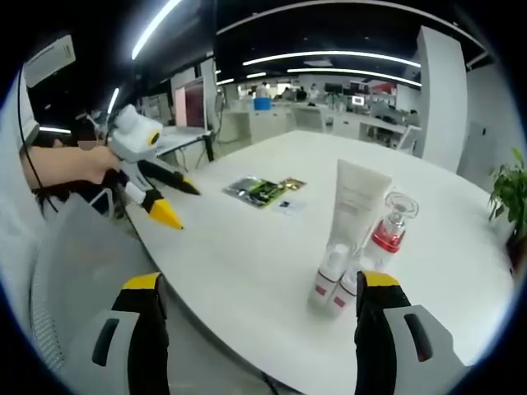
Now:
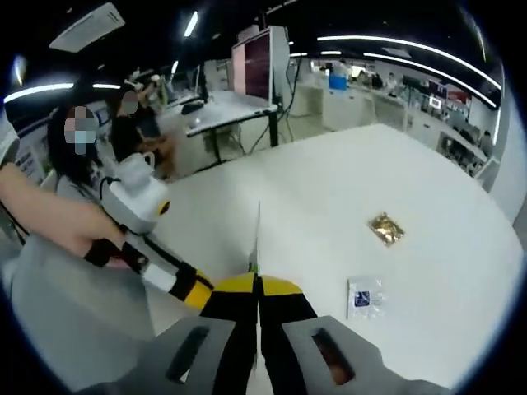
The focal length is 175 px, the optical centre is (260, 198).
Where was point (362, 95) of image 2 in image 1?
[285, 110]
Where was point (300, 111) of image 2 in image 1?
[229, 136]
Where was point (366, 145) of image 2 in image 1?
[279, 146]
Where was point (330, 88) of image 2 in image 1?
[255, 110]
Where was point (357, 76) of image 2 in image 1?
[282, 93]
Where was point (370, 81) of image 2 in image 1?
[294, 96]
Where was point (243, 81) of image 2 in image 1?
[184, 116]
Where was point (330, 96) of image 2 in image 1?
[256, 118]
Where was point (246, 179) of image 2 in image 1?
[197, 181]
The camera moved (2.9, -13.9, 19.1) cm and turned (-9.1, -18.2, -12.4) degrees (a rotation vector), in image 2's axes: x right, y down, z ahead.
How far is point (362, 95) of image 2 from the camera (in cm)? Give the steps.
Match in image 1: (285, 110)
Lens distortion: too large to triangulate
Depth ≈ 173.5 cm
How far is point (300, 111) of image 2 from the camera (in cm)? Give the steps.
Match in image 1: (229, 136)
Lens distortion: too large to triangulate
Depth ≈ 309.4 cm
